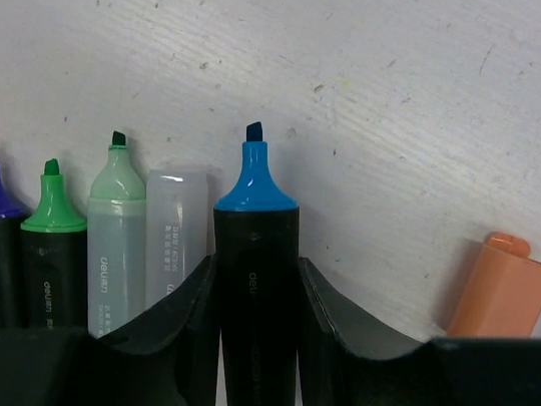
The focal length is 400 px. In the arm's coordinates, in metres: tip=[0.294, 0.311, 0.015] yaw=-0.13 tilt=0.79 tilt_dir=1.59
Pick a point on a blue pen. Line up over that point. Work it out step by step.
Blue pen: at (254, 258)
Going straight down, the gripper lands at: (258, 251)
Offset right in the picture ≈ 0.004 m
Offset up in the picture ≈ 0.003 m
Picture right, in the arm's axes = (cos(yaw), sin(yaw)) = (cos(-0.13), sin(-0.13)) = (0.992, -0.130)
Picture up, in the arm's axes = (-sin(yaw), cos(yaw)) = (0.130, 0.992)
Move = offset right × picture right + offset up × picture up = 0.004 × (0.992, -0.130) + 0.003 × (0.130, 0.992) = (0.004, 0.002) m
Goal = tip + move = (0.294, 0.311) + (0.004, 0.002) = (0.298, 0.313) m
Length of the move = √(0.004² + 0.002²) = 0.004 m
Lined up to begin with (within 0.02 m)? 0.004 < 0.02, so yes
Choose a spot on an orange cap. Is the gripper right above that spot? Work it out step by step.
Orange cap: at (502, 286)
Going straight down, the gripper lands at: (258, 251)
Offset right in the picture ≈ 0.083 m
Offset up in the picture ≈ -0.006 m
Picture right, in the arm's axes = (cos(yaw), sin(yaw)) = (cos(-0.13), sin(-0.13)) = (0.992, -0.130)
Picture up, in the arm's axes = (-sin(yaw), cos(yaw)) = (0.130, 0.992)
Move = offset right × picture right + offset up × picture up = 0.083 × (0.992, -0.130) + (-0.006) × (0.130, 0.992) = (0.082, -0.017) m
Goal = tip + move = (0.294, 0.311) + (0.082, -0.017) = (0.376, 0.294) m
Length of the move = √(0.082² + (-0.017)²) = 0.084 m
Lined up (within 0.02 m)? 0.084 ≥ 0.02, so no
